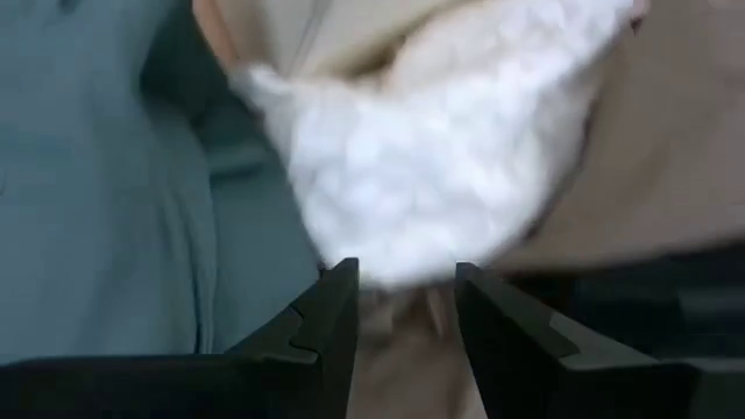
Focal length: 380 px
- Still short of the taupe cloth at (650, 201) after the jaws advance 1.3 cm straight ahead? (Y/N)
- Y
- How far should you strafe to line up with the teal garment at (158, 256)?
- 7.1 cm to the left to line up with the teal garment at (158, 256).
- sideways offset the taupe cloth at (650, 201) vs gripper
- 8.9 cm to the right, approximately.
